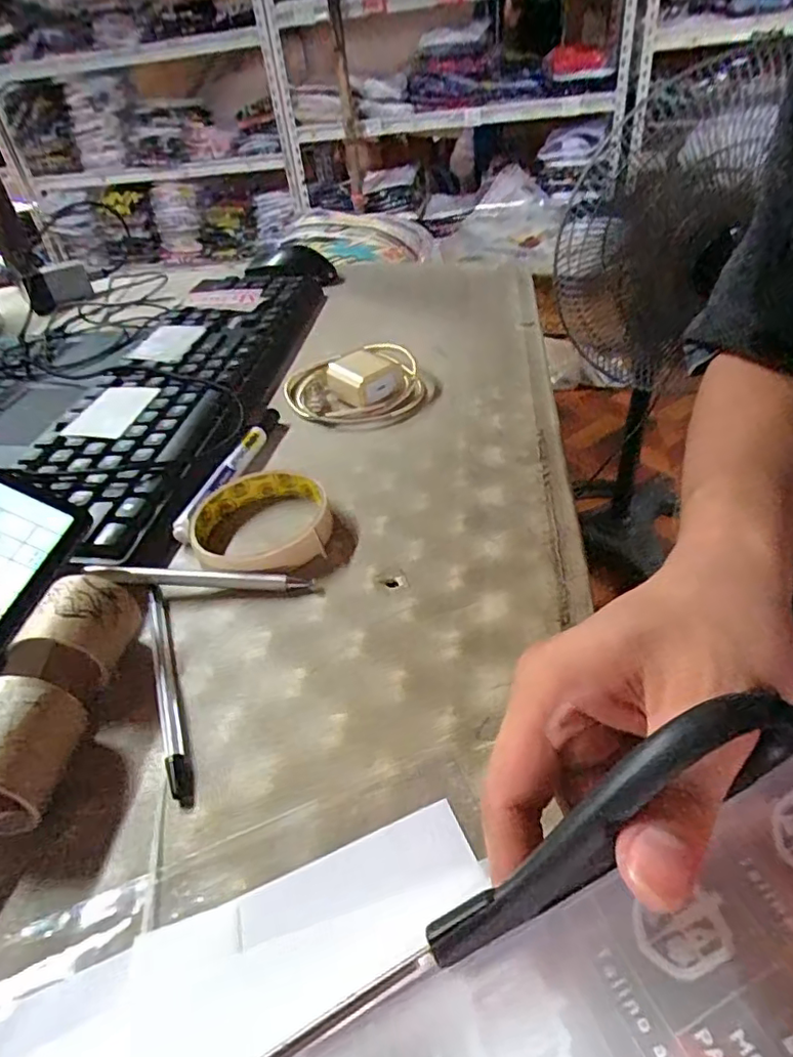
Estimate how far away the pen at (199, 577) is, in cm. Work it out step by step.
Edges: (83, 573), (316, 585)
Physical size parallel to the image plane ≈ 12.6 cm
Size in pixels = √((316 - 83)² + (585 - 573)²) = 233 px
Focal length ≈ 590 px
Distance = focal length · physical size / size in pixels = 590 · 12.6 / 233 = 31.9 cm
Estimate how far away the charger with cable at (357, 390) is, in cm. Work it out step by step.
Edges: (290, 408), (417, 362)
Physical size parallel to the image plane ≈ 10.9 cm
Size in pixels = √((417 - 290)² + (408 - 362)²) = 135 px
Distance = focal length · physical size / size in pixels = 590 · 10.9 / 135 = 47.6 cm
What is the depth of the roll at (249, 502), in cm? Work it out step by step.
Edges: (188, 521), (333, 521)
Physical size parallel to the image plane ≈ 8.6 cm
Size in pixels = 333 - 188 = 145 px
Distance = focal length · physical size / size in pixels = 590 · 8.6 / 145 = 35.0 cm
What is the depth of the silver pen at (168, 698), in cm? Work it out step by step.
Edges: (153, 586), (185, 810)
Physical size parallel to the image plane ≈ 10.5 cm
Size in pixels = √((185 - 153)² + (810 - 586)²) = 226 px
Distance = focal length · physical size / size in pixels = 590 · 10.5 / 226 = 27.4 cm
